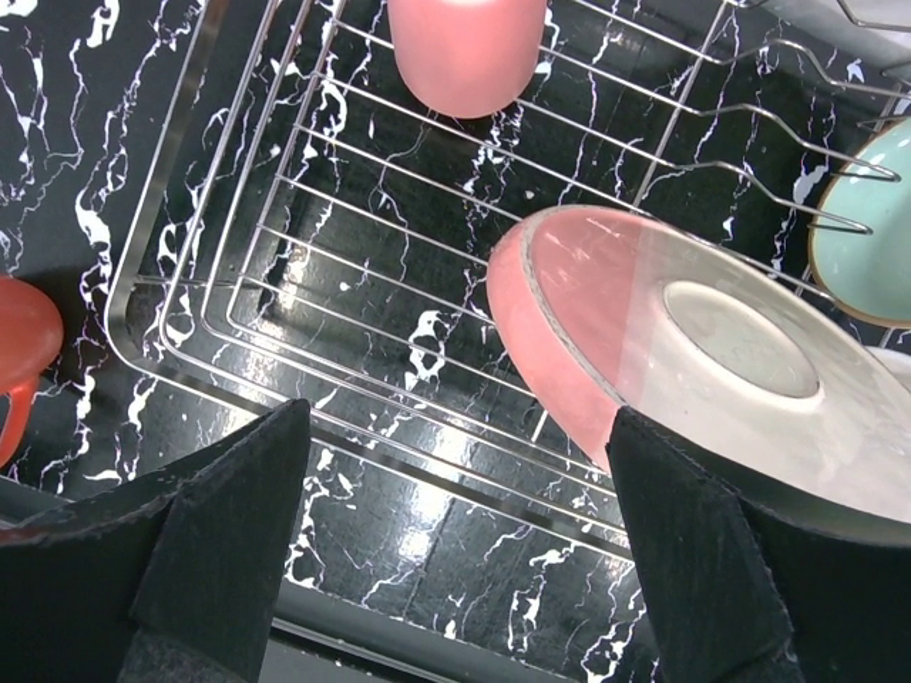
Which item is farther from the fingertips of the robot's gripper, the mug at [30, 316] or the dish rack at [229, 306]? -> mug
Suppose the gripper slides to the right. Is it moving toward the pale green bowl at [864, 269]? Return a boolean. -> true
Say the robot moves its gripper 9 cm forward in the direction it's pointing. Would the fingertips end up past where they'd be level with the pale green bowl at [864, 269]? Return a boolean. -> false
